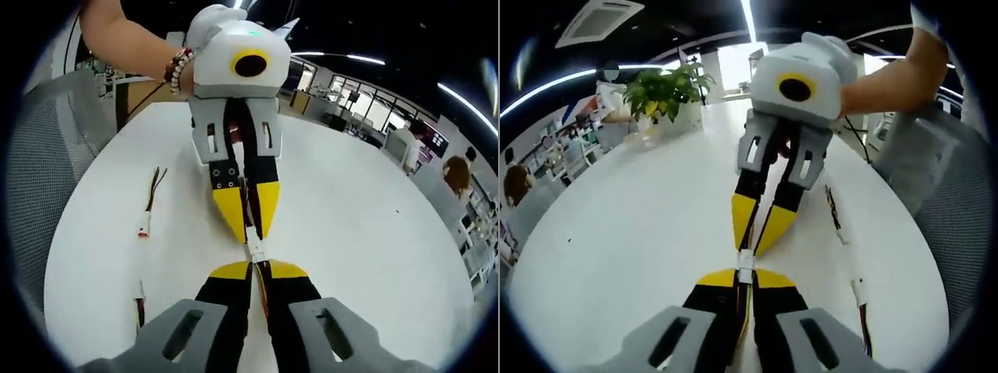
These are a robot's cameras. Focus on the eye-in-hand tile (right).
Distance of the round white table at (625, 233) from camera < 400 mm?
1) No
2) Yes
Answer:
2)
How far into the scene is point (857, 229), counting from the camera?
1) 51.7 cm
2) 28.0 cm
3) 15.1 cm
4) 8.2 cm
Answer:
3)
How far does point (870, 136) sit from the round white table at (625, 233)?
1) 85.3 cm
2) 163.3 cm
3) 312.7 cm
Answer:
3)
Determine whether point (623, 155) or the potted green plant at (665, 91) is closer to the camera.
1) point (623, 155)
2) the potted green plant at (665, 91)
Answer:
2)
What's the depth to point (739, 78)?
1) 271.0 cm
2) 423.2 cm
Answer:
2)
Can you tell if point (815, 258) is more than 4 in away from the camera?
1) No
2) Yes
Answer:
2)
